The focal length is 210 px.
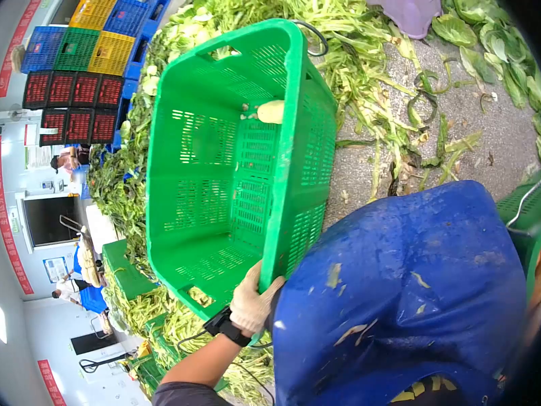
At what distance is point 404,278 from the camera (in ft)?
0.898

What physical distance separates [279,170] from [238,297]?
8.93 inches

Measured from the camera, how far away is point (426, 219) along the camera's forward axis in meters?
0.313

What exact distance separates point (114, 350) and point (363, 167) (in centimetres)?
743.3

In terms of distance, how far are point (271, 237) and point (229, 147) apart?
22.56 inches

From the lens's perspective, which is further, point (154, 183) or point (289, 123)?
point (154, 183)

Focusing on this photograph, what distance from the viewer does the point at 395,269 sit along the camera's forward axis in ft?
0.963

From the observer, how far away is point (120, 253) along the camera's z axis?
1.307m

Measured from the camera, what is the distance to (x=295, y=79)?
269 millimetres

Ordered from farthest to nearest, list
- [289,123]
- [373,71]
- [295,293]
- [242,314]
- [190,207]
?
1. [190,207]
2. [373,71]
3. [242,314]
4. [289,123]
5. [295,293]

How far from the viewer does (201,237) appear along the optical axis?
770 mm

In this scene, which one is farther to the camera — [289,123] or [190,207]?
[190,207]

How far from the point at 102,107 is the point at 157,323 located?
70.86 inches

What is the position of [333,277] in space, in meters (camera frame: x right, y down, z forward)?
(0.087, 0.101, 0.262)

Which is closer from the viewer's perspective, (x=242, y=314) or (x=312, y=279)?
(x=312, y=279)

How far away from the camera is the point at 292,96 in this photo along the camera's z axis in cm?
27.5

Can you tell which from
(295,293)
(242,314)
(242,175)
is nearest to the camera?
(295,293)

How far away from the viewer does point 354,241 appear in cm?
31.3

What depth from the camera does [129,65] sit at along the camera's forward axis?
126.1cm

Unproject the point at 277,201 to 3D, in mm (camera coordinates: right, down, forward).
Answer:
(11, -3, 312)

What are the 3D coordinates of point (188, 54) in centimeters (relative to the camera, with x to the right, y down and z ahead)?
(-20.3, -39.1, 40.9)

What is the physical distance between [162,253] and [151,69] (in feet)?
3.754

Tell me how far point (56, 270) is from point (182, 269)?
7355 mm
